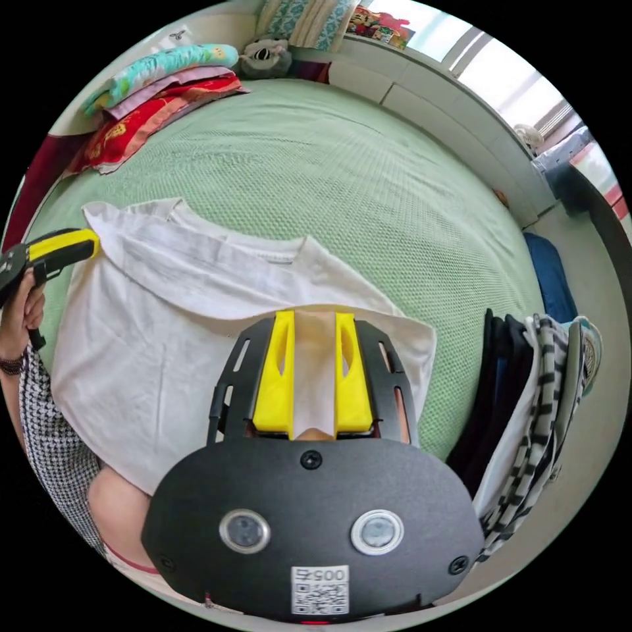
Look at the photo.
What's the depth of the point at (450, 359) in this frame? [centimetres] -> 22.5 cm.
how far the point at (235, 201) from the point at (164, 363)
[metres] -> 0.207 m.
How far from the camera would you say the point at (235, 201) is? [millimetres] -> 194 mm.
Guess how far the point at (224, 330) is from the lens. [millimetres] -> 169 mm.
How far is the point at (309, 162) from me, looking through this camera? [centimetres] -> 24.5 cm.
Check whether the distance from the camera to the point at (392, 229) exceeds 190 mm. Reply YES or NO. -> YES.
